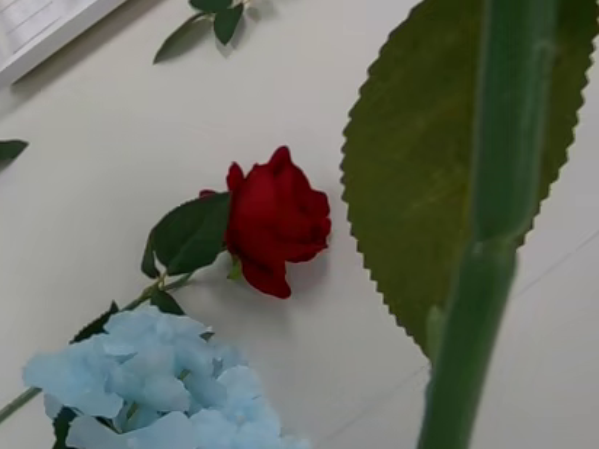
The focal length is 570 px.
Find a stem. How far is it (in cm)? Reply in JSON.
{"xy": [144, 295], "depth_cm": 43.1}
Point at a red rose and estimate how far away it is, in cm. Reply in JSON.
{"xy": [275, 214], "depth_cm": 36.1}
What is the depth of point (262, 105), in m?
0.49
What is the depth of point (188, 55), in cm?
56.7
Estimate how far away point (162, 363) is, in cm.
30.1
